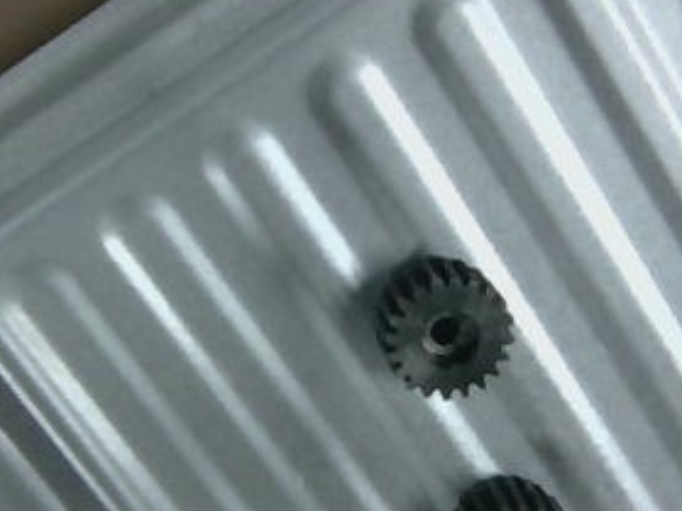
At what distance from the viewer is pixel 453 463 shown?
7.82 inches

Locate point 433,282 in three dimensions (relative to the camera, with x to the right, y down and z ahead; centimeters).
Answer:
(1.5, 0.4, 17.7)

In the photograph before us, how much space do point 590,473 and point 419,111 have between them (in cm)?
7.2

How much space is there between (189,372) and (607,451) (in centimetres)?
7.5

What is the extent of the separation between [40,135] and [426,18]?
0.063 m

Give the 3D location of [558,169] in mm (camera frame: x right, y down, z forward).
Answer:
(36, -14, 186)

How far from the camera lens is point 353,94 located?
0.179 meters

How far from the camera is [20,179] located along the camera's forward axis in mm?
178

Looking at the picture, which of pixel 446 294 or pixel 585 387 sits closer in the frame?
pixel 446 294

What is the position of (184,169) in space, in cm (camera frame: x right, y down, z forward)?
(-2.5, -1.4, 18.0)

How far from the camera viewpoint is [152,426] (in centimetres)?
19.1

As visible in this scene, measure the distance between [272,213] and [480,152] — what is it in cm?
3.5

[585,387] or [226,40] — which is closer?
[226,40]

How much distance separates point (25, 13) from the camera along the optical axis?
174mm

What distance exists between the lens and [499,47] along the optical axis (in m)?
0.180

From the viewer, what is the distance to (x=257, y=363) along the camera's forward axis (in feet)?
0.624

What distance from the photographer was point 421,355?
180 mm

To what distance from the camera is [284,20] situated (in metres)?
0.176

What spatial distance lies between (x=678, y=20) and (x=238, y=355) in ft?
0.296
